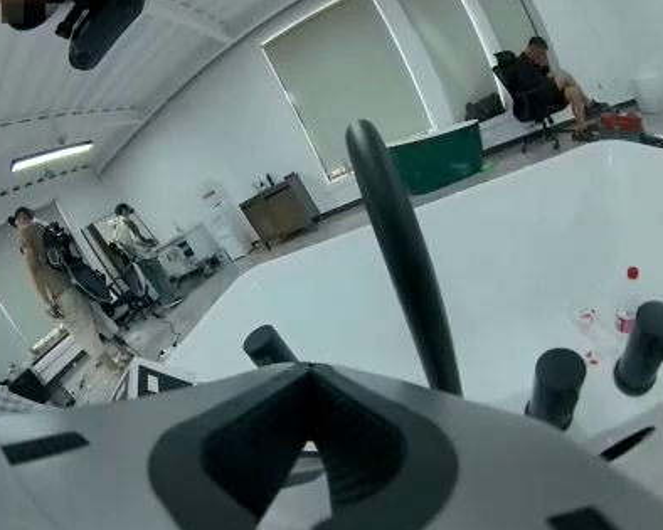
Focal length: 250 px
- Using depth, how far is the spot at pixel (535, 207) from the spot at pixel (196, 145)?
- 417 cm
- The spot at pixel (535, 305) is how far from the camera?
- 78 cm
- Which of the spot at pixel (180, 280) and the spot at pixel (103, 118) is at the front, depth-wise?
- the spot at pixel (103, 118)
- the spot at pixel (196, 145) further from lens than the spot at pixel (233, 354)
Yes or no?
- yes
